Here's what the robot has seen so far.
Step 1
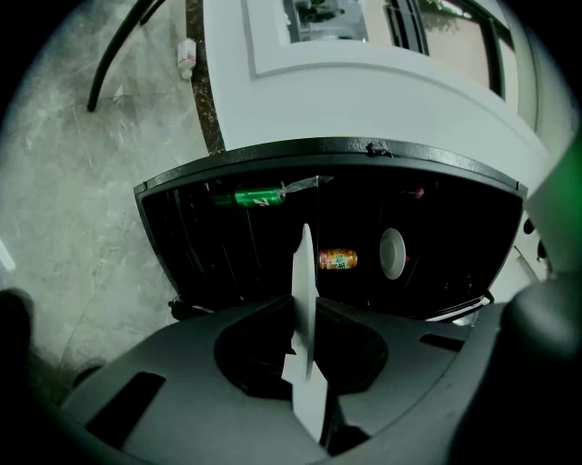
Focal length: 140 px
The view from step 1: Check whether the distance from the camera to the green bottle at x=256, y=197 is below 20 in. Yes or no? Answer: Yes.
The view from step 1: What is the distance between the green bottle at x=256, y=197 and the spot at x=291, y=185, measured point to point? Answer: 4.7 in.
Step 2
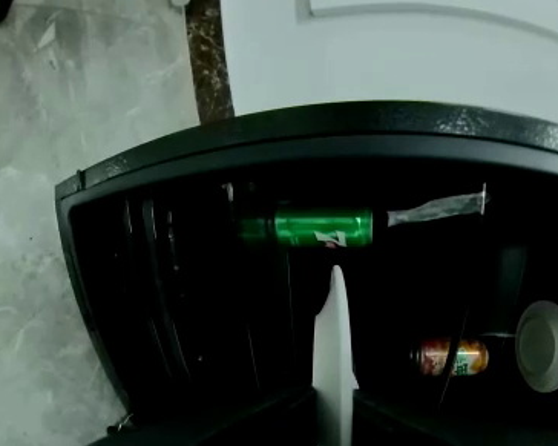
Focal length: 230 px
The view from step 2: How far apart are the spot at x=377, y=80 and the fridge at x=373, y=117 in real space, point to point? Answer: 15.1 in.
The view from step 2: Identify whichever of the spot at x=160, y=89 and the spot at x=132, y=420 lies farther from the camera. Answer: The spot at x=160, y=89.
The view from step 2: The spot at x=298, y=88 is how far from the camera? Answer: 18.2 in.
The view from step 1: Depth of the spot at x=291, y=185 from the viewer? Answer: 8.5 in.
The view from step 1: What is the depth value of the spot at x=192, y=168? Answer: 6.9 in.
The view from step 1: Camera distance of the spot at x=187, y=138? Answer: 14.8 in.
